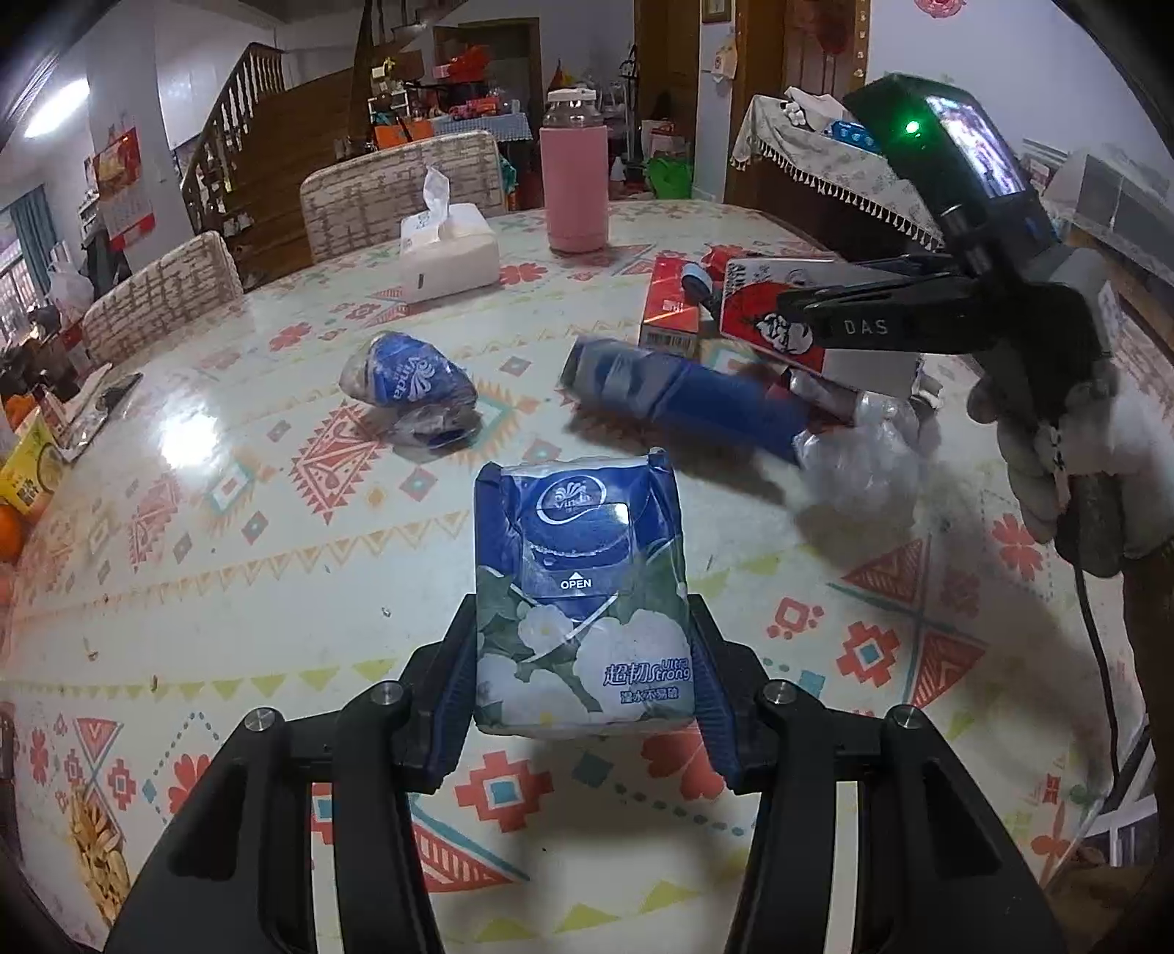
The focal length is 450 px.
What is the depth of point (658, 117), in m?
2.759
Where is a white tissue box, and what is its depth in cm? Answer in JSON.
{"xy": [448, 254], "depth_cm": 35.4}
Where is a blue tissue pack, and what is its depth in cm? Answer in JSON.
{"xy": [580, 595], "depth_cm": 10.1}
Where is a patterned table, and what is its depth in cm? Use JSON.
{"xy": [221, 573], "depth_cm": 20.1}
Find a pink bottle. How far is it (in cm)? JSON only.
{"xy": [574, 177], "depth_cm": 37.3}
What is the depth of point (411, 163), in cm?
66.2
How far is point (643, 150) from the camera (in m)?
2.867
